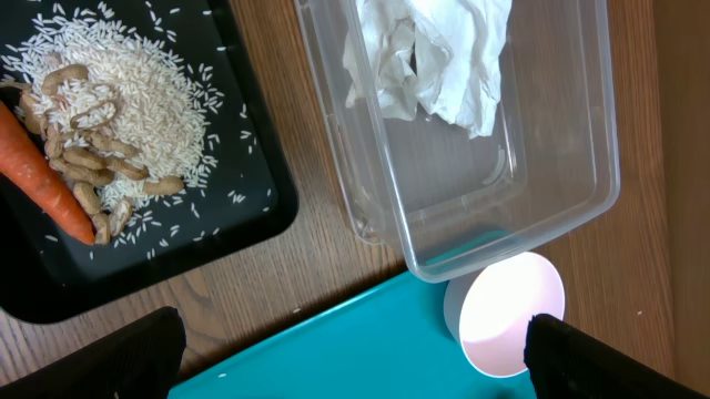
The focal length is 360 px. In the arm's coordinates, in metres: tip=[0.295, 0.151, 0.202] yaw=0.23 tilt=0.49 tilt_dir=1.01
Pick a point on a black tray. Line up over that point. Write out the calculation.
Black tray: pixel (58, 283)
Going straight down, the gripper lands at: (263, 212)
Offset right in the image ≈ -0.141 m
Offset up in the image ≈ -0.044 m
Image right, in the arm's axes = (cos(yaw), sin(yaw)) = (cos(0.23), sin(0.23)) = (0.974, 0.228)
Image up, in the arm's axes = (-sin(yaw), cos(yaw)) = (-0.228, 0.974)
Move = offset right * image right + offset up * image up = -0.141 * (0.974, 0.228) + (-0.044) * (-0.228, 0.974) = (-0.127, -0.075) m
New position = tip + move = (0.295, 0.151) + (-0.127, -0.075) = (0.168, 0.076) m
Distance to move = sqrt((-0.127)^2 + (-0.075)^2) = 0.147 m
Lined up before moving (within 0.02 m)? 0.147 >= 0.02, so no
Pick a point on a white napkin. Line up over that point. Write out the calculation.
White napkin: pixel (457, 43)
Going straight down, the gripper lands at: (263, 212)
Offset right in the image ≈ 0.127 m
Offset up in the image ≈ 0.124 m
Image right, in the arm's axes = (cos(yaw), sin(yaw)) = (cos(0.23), sin(0.23)) = (0.974, 0.228)
Image up, in the arm's axes = (-sin(yaw), cos(yaw)) = (-0.228, 0.974)
Move = offset right * image right + offset up * image up = 0.127 * (0.974, 0.228) + 0.124 * (-0.228, 0.974) = (0.095, 0.150) m
New position = tip + move = (0.295, 0.151) + (0.095, 0.150) = (0.390, 0.301) m
Distance to move = sqrt(0.095^2 + 0.150^2) = 0.178 m
Lined up before moving (within 0.02 m)? 0.178 >= 0.02, so no
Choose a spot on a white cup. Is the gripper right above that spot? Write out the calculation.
White cup: pixel (496, 297)
Going straight down, the gripper lands at: (263, 212)
Offset right in the image ≈ 0.232 m
Offset up in the image ≈ -0.098 m
Image right, in the arm's axes = (cos(yaw), sin(yaw)) = (cos(0.23), sin(0.23)) = (0.974, 0.228)
Image up, in the arm's axes = (-sin(yaw), cos(yaw)) = (-0.228, 0.974)
Move = offset right * image right + offset up * image up = 0.232 * (0.974, 0.228) + (-0.098) * (-0.228, 0.974) = (0.248, -0.043) m
New position = tip + move = (0.295, 0.151) + (0.248, -0.043) = (0.543, 0.108) m
Distance to move = sqrt(0.248^2 + (-0.043)^2) = 0.252 m
Lined up (within 0.02 m)? 0.252 >= 0.02, so no
